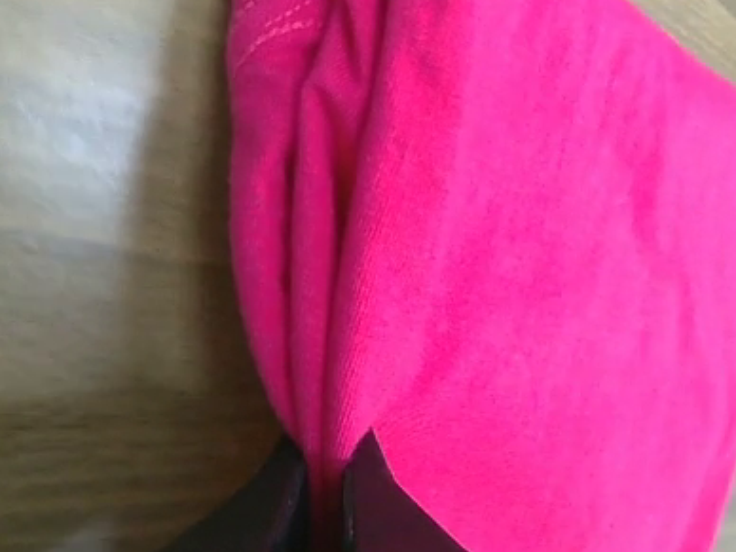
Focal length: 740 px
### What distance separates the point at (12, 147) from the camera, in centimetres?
Around 12.0 cm.

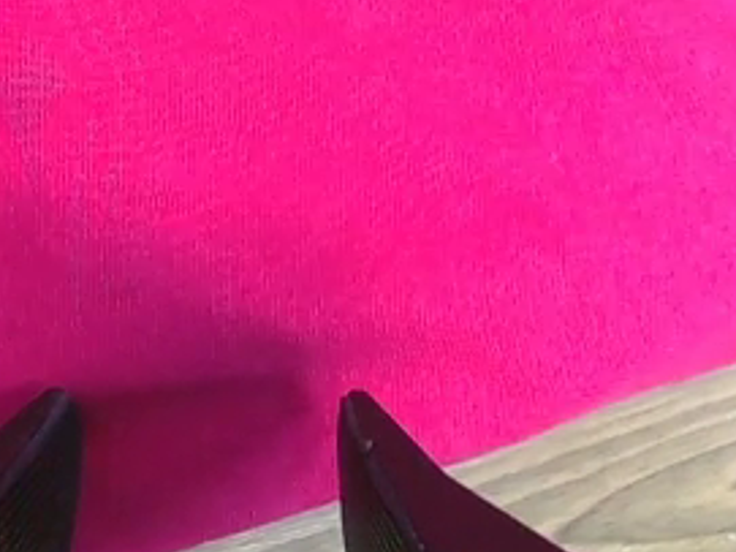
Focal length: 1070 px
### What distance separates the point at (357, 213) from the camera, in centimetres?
Around 16.3 cm.

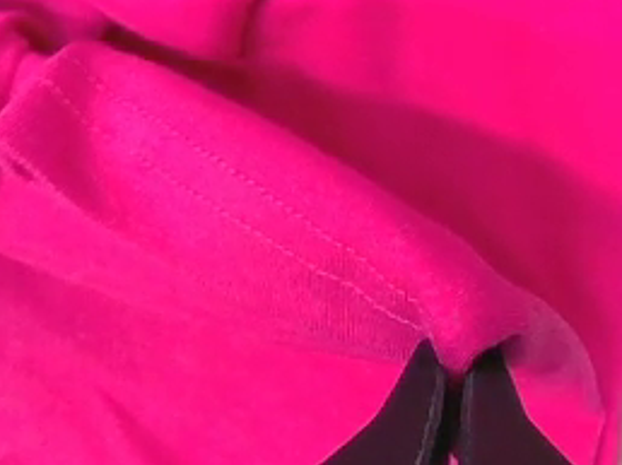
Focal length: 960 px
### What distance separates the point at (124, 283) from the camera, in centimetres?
Around 21.3 cm.

